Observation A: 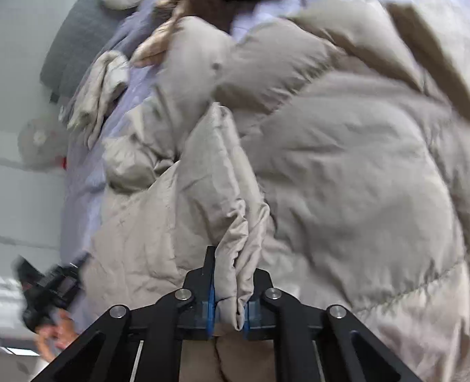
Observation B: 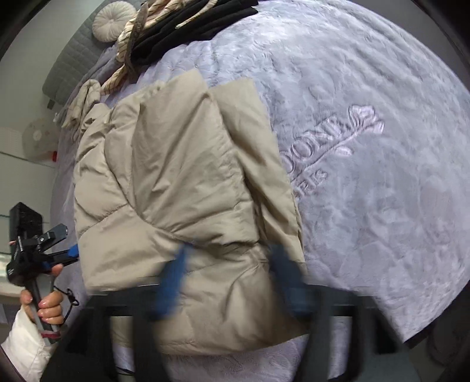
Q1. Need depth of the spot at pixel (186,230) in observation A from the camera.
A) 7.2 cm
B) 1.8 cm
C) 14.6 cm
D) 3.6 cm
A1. C

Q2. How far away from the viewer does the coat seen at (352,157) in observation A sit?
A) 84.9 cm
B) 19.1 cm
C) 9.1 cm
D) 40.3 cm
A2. C

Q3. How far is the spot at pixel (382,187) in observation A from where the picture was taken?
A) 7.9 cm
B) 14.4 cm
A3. A

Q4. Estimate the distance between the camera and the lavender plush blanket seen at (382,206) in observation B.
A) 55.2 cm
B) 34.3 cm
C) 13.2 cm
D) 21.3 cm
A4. C

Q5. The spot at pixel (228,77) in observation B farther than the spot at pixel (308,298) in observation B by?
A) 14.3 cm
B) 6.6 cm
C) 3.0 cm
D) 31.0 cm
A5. A

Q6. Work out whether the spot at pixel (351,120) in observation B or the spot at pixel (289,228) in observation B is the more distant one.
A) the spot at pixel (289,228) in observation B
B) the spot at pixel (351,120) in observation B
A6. B

